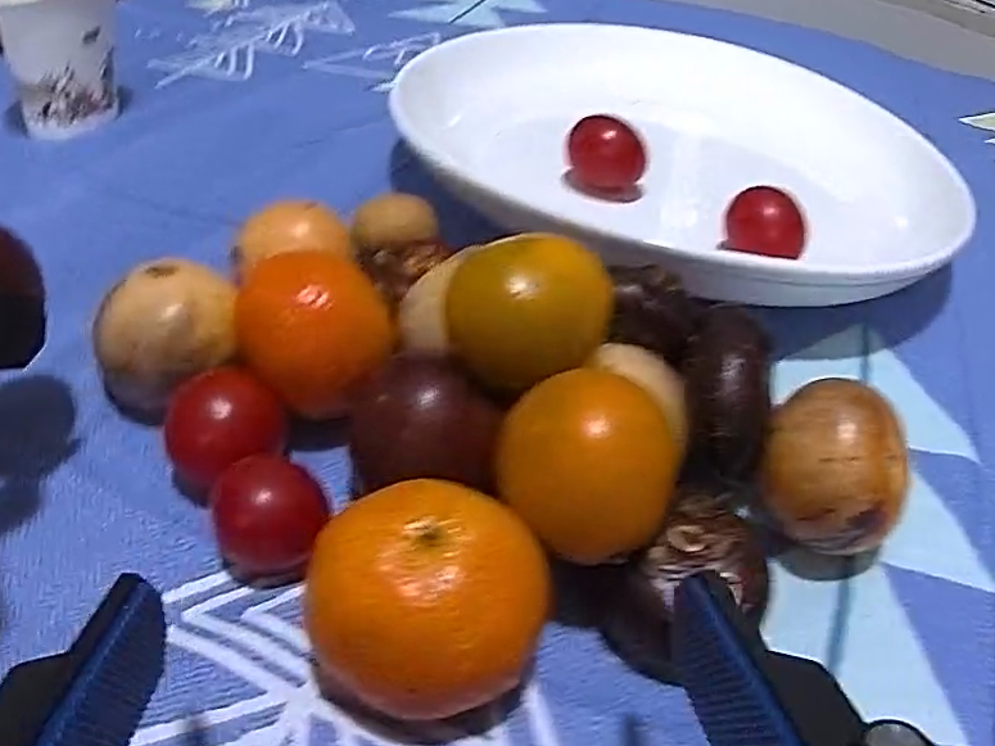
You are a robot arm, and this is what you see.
The small orange at (x=428, y=591) is approximately 44 millimetres in width.
The small orange at (x=428, y=591) sits 133 millimetres from the camera.
From the viewpoint of this photo, the white oval plate is 367 millimetres away.
The paper cup has a depth from the camera of 329 millimetres.
